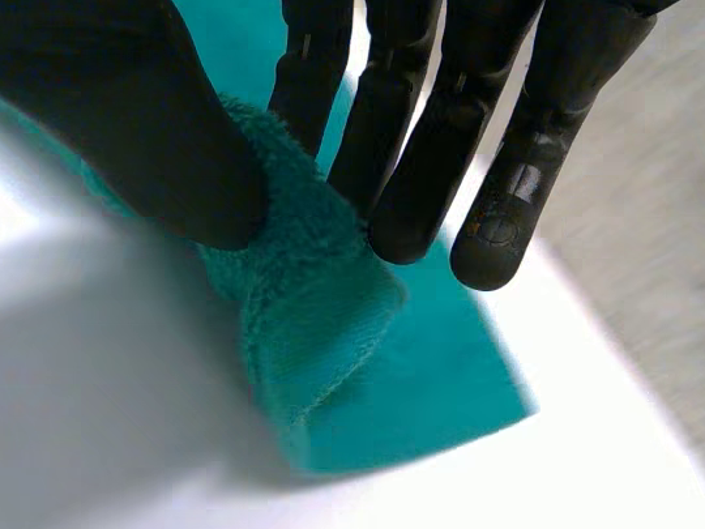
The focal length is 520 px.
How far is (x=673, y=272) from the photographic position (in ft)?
1.694

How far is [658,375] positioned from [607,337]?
0.060 metres

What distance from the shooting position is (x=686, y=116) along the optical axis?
0.492 metres

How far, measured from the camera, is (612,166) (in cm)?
52.6

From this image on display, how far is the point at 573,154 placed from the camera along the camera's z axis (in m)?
0.541

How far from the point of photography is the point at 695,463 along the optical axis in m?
0.530

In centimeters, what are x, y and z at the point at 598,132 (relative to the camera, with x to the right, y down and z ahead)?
(24.6, -13.2, 52.8)

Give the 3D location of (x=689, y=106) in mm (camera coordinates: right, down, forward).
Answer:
(311, -146, 489)

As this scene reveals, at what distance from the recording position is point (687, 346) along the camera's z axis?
52.0 cm

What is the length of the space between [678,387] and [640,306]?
0.293 feet

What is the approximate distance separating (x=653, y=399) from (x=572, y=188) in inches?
9.19

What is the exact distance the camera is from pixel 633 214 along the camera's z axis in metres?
0.524

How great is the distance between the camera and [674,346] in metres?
0.526

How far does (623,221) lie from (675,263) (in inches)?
2.44

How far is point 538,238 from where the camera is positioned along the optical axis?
570mm

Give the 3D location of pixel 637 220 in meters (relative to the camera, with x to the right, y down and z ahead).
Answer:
(0.283, -0.044, 0.524)
